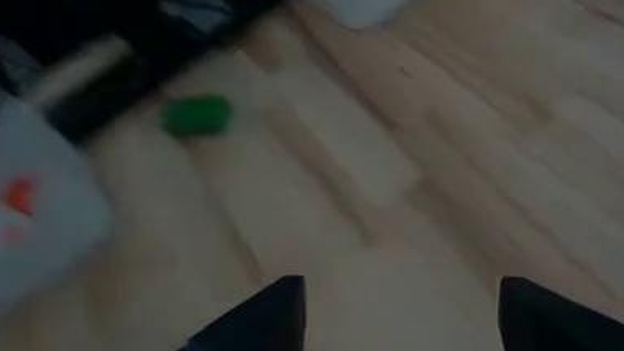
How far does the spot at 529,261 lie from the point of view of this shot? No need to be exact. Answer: 0.30 m.
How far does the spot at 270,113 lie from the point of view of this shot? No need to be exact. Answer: 0.49 m.
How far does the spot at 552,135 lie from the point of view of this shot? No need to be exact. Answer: 0.35 m.
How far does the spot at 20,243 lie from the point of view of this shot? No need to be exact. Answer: 0.44 m.
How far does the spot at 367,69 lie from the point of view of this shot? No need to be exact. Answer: 0.47 m.
